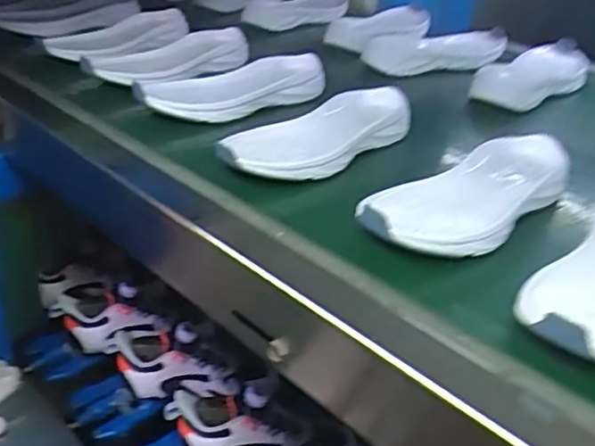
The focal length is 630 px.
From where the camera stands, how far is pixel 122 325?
89.4cm

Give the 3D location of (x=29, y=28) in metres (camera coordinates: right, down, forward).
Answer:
(-0.372, -0.271, 0.871)

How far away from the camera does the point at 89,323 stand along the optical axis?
890 mm

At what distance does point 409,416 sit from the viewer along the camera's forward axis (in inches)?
28.48

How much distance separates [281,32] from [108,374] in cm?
57.2

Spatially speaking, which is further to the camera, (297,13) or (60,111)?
(297,13)

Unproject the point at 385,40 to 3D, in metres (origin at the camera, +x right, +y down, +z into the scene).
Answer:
(0.119, -0.246, 0.847)

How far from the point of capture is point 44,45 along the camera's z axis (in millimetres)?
801

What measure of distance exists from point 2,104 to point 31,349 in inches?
16.12

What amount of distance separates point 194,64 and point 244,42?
0.087 m

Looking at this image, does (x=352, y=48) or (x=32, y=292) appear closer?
(x=352, y=48)

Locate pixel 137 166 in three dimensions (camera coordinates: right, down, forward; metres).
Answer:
(-0.145, -0.052, 0.571)

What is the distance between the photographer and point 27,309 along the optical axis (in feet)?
3.342

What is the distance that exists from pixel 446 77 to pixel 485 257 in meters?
0.397

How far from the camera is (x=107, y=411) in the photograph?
0.836 m

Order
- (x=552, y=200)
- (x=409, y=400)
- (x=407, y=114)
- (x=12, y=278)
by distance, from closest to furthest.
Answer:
(x=552, y=200), (x=407, y=114), (x=409, y=400), (x=12, y=278)

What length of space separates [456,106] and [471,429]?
1.242 ft

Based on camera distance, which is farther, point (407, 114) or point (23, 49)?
point (23, 49)

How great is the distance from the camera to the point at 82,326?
890 mm

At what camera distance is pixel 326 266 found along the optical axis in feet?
1.482

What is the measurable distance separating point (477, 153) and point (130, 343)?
0.527 meters

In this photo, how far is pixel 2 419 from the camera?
0.768 metres

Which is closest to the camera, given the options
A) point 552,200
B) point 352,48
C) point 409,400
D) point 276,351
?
point 276,351
